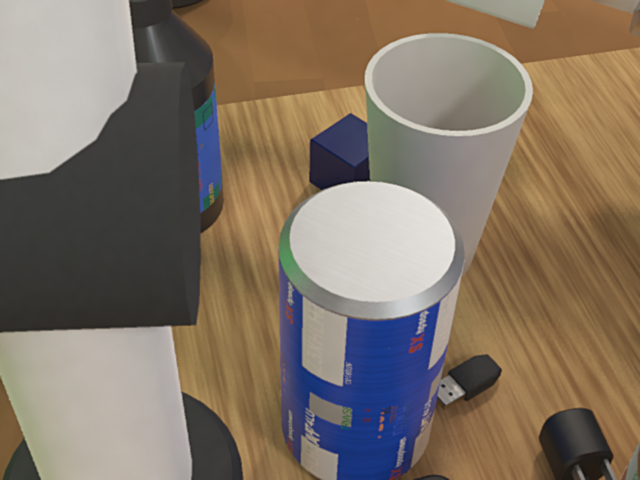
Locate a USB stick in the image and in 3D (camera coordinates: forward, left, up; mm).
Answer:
(468, 380), at (425, -68, -64)

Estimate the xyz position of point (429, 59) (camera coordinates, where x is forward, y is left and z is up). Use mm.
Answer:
(442, -52, 85)

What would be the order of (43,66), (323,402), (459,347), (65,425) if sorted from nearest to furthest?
(43,66)
(65,425)
(323,402)
(459,347)

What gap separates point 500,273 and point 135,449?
0.24m

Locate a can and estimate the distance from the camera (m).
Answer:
[364,327], 0.313 m

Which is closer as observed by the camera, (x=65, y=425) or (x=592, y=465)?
(x=65, y=425)

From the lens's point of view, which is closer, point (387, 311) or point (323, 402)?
point (387, 311)

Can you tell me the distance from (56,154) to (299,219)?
131 millimetres

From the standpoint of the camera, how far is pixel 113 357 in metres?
0.27

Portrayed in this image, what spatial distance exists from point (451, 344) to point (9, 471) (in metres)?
0.21

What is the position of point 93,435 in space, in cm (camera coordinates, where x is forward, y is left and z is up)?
(28.7, 7.0, -6.0)

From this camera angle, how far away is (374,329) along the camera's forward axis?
1.026ft

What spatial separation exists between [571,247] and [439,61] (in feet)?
0.42

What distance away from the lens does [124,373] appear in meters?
0.27

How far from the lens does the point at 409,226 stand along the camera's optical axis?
0.33 metres

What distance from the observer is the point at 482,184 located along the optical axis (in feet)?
1.37

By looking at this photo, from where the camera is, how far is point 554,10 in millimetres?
651

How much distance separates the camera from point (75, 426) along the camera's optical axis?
281 mm

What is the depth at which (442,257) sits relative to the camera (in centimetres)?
32.3
